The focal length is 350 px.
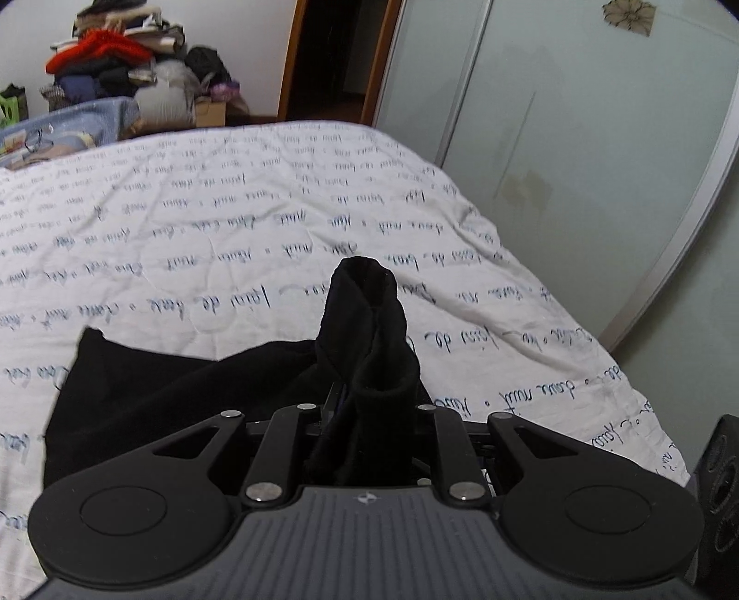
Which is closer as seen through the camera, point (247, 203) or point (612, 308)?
point (247, 203)

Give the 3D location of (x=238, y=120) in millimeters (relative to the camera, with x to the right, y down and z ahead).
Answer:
(-974, -1399, 2185)

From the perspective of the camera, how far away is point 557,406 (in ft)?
0.882

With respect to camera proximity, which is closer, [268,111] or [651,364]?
[651,364]

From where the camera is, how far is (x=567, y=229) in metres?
0.592

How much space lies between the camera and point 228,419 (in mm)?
90

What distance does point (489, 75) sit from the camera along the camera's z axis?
0.717 meters

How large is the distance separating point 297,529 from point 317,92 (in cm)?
388.7

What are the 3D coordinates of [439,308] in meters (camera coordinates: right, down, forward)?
(0.069, 0.001, 0.330)

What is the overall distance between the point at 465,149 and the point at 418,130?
1.110 feet

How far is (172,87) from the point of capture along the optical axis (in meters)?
1.541

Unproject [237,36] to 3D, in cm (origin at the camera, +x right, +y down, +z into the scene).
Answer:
(-93.8, -194.8, 177.5)

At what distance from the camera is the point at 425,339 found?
29.8 cm

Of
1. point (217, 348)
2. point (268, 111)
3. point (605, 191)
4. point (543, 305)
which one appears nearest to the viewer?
point (217, 348)

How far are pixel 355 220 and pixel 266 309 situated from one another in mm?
176

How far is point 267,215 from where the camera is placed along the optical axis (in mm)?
393

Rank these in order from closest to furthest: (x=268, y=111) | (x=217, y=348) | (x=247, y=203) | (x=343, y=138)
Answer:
1. (x=217, y=348)
2. (x=247, y=203)
3. (x=343, y=138)
4. (x=268, y=111)

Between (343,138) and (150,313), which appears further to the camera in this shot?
(343,138)

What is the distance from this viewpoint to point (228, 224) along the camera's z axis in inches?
14.61

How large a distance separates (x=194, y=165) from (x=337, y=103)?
11.021 feet

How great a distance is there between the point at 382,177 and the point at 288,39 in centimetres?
236.1

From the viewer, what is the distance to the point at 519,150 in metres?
0.682

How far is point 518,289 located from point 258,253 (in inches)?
11.30
